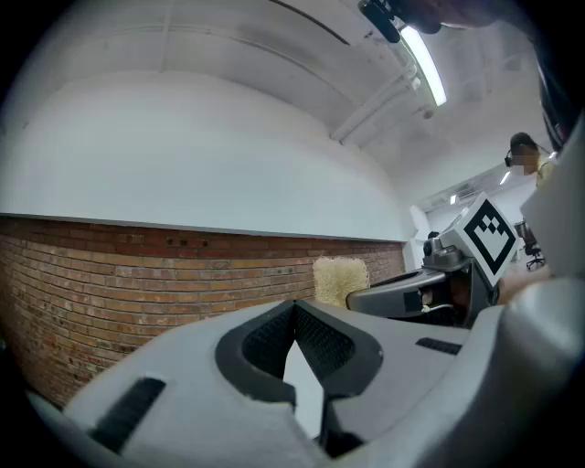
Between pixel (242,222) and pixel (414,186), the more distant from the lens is pixel (414,186).
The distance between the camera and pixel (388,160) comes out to 2.5 m.
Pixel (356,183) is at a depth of 1.6 m.
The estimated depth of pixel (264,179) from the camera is 0.8 m.
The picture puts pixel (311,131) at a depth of 1.4 m.
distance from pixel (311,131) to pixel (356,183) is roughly 0.8 m
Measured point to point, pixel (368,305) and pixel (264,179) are 0.9 m apart.
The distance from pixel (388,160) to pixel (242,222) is 3.4 m.
